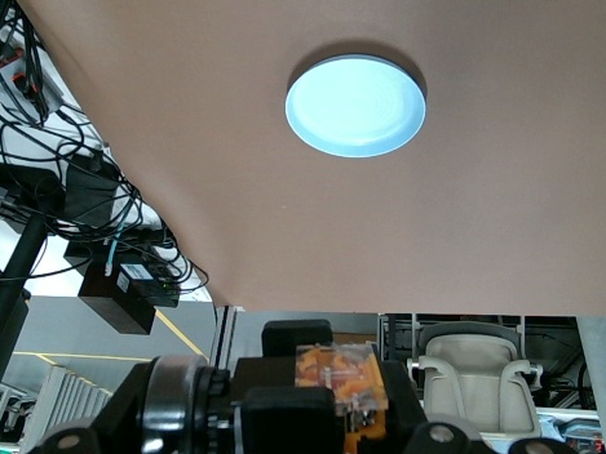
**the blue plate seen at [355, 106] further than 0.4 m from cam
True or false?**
true

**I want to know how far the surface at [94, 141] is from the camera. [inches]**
roughly 32.5 in

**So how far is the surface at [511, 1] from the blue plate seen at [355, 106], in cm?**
roughly 23.2 cm

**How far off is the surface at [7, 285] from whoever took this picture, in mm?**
roughly 909 mm

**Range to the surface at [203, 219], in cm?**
roughly 99.6 cm

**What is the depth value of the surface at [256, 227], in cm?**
roughly 100.1 cm

